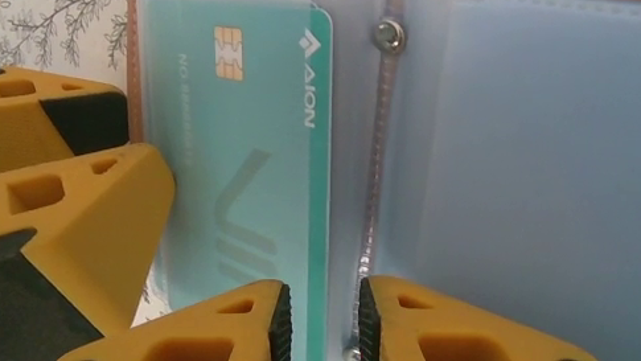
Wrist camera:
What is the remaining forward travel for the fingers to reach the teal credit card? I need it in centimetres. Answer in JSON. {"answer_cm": 3.8}
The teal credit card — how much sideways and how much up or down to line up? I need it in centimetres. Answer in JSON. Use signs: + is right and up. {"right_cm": -1.9, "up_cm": 2.9}
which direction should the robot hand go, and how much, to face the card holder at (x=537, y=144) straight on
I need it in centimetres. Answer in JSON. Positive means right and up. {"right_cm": 3.4, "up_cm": 3.1}
